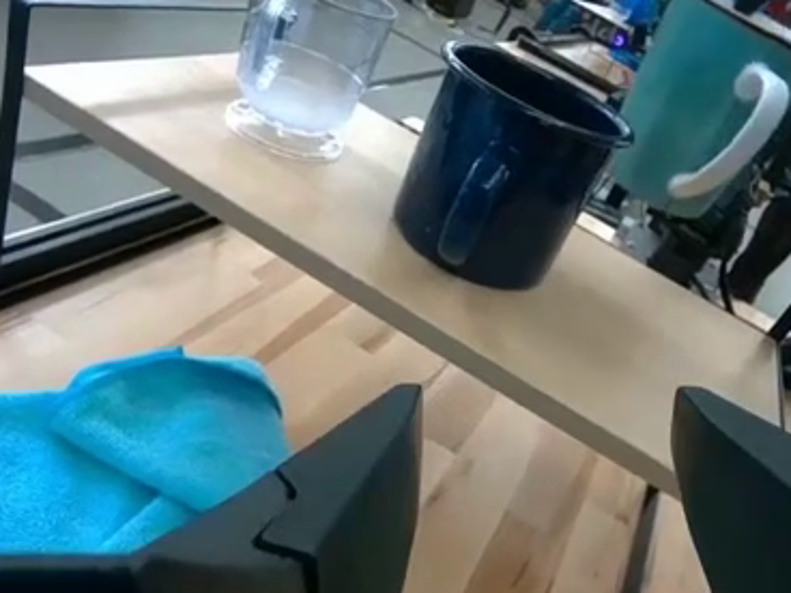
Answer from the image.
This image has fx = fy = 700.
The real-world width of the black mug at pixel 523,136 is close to 8.1 cm.
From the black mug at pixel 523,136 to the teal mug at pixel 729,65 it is 14.0 cm.
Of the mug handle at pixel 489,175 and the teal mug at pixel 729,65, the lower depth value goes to the mug handle.
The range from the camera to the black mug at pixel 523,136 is 29.5 cm.
